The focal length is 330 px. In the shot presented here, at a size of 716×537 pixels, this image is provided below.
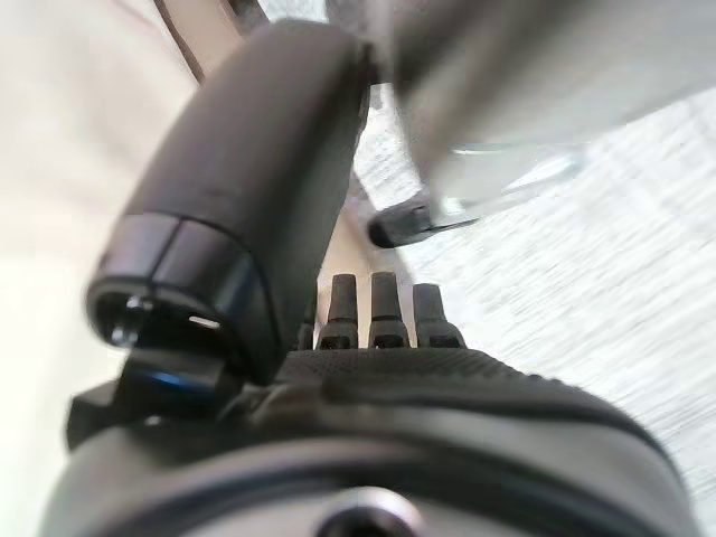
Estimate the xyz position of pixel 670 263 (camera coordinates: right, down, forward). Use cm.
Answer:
(56.5, -0.4, 56.0)

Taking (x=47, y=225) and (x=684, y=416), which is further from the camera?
(x=684, y=416)

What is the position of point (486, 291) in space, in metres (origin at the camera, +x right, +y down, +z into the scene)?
(0.283, 0.047, 0.621)

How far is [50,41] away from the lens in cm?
25.3

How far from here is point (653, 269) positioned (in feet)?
1.855

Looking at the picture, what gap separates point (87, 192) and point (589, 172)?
69.5 centimetres

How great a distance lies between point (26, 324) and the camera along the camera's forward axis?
0.213 metres

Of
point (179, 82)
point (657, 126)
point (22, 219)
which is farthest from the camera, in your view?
point (657, 126)

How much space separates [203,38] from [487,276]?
0.561 metres

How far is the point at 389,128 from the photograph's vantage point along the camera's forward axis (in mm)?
670

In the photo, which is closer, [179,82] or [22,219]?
[22,219]

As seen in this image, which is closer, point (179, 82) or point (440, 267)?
point (179, 82)

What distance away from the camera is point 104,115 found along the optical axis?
0.251 m

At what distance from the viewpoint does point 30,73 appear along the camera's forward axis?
241 millimetres

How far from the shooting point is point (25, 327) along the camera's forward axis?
8.38 inches

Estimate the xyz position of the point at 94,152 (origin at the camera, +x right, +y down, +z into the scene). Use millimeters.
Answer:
(-168, -80, 240)

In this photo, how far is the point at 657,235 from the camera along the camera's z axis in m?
0.559

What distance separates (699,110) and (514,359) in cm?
50.1

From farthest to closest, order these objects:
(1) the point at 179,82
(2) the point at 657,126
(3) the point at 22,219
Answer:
1. (2) the point at 657,126
2. (1) the point at 179,82
3. (3) the point at 22,219

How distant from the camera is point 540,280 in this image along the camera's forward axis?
600mm

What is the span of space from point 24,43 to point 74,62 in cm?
3.5

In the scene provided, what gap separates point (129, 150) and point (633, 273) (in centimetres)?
74.1

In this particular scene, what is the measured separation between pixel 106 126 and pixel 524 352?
0.684 metres
